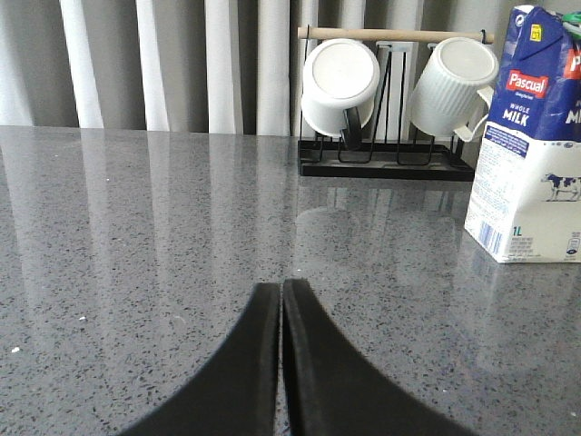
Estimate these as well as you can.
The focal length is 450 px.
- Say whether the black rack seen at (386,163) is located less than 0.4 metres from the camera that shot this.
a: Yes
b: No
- b
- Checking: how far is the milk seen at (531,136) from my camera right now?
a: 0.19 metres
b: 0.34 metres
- b
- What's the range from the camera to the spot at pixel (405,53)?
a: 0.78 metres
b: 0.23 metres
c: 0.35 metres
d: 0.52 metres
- d
